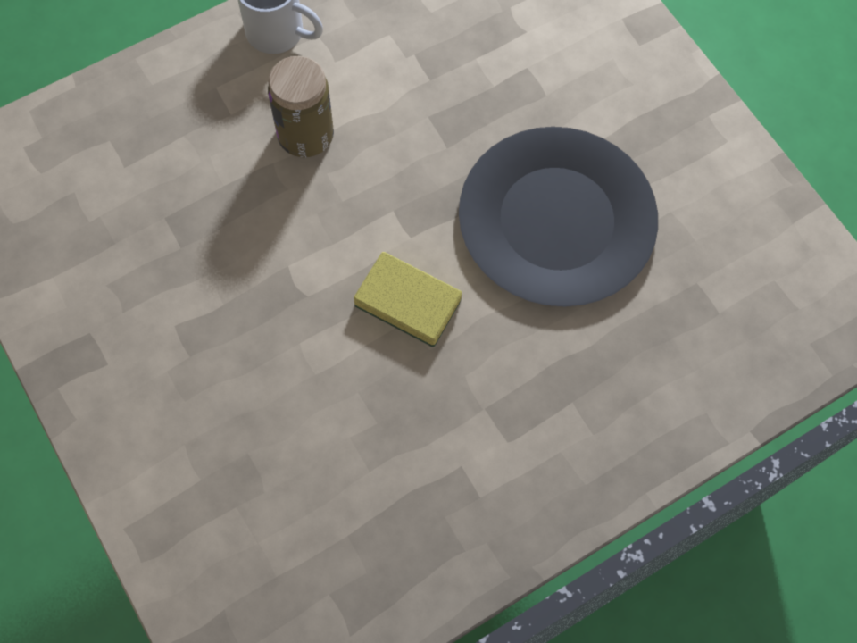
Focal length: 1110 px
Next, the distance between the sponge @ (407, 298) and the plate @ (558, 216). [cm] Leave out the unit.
21

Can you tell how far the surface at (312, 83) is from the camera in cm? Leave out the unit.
122

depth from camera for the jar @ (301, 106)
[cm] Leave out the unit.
122

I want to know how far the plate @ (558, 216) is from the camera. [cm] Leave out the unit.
130

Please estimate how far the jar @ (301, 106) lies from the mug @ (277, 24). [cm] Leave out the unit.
16

